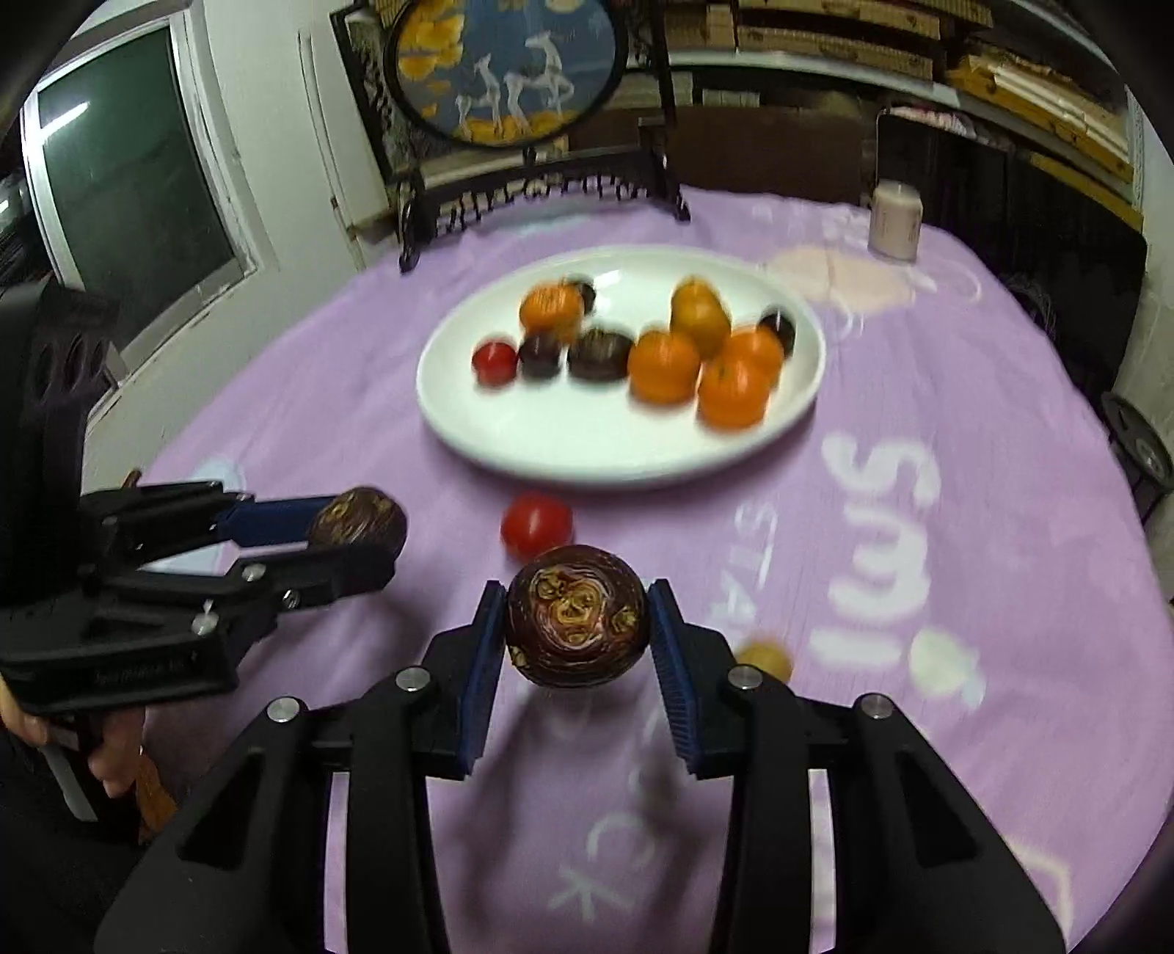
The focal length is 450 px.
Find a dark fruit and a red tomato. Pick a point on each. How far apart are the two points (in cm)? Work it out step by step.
Dark fruit: pixel (577, 627), depth ~ 10.6 cm
Red tomato: pixel (536, 525), depth ~ 18.6 cm
Difference across the image ~ 2.5 cm
Depth difference = 18.6 - 10.6 = 8.0 cm
Total distance = sqrt(difference across the image**2 + depth difference**2) = sqrt(2.5**2 + 8.0**2) = 8.4 cm
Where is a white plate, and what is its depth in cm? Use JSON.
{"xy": [564, 428], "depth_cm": 24.9}
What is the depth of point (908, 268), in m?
0.361
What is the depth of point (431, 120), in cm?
42.1
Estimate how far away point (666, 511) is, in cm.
21.0
